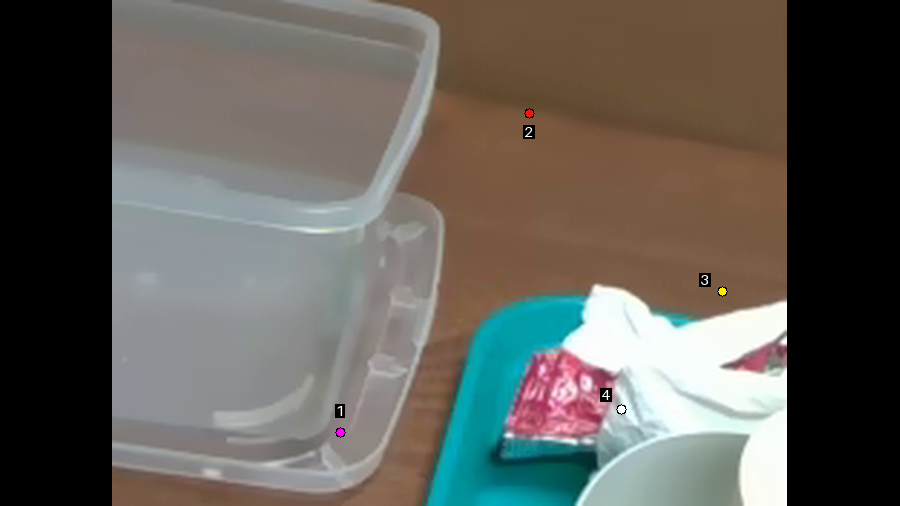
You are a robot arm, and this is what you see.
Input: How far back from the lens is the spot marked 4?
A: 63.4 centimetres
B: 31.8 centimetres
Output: B
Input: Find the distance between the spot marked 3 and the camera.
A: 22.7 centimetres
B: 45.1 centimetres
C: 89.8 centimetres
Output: B
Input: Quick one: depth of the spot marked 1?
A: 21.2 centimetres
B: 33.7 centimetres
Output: B
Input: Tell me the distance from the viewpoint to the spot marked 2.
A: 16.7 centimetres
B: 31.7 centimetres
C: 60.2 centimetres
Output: C
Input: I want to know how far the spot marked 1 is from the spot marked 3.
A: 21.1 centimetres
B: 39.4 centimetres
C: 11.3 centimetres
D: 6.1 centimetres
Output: A
